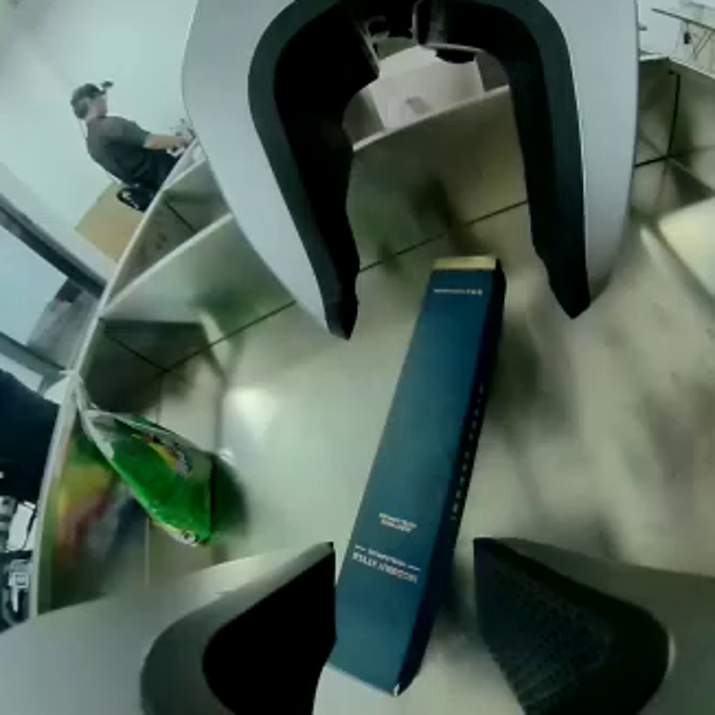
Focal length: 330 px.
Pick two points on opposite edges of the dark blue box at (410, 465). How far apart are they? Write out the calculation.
Physical span ≈ 4.3 cm
Endpoints: (375, 455), (467, 483)
Span in the image = √((467 − 375)² + (483 − 455)²) = 96 px
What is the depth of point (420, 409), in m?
0.150
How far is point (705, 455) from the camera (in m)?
0.119
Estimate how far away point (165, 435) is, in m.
0.170
